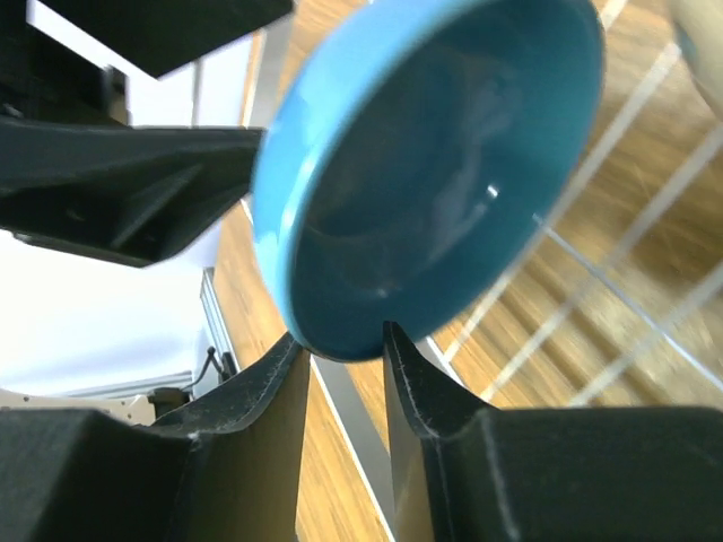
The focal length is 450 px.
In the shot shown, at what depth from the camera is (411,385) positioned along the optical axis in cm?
9.1

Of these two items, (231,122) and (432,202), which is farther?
(231,122)

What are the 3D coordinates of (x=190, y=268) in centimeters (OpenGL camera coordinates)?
(-32.4, 1.0, -82.3)

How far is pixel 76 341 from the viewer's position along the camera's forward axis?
31.81 inches

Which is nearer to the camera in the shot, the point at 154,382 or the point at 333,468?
the point at 333,468

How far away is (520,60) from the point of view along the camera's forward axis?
0.13 meters

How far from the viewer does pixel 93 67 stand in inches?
7.54

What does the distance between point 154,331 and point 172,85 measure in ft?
1.59

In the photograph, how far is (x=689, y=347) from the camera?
16.7 centimetres

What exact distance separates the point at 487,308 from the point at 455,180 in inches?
4.10

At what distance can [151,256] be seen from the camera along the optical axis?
0.566 feet

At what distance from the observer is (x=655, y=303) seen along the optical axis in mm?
176

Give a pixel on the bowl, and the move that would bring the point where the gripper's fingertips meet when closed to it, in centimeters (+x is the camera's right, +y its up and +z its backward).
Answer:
(441, 169), offset (3.5, 5.9, -1.9)

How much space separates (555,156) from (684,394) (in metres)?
0.11

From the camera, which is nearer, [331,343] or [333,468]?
[331,343]

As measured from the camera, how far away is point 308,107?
9.1 centimetres

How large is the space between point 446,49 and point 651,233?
0.11m

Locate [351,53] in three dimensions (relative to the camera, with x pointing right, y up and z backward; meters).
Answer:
(-0.003, 0.044, -0.087)
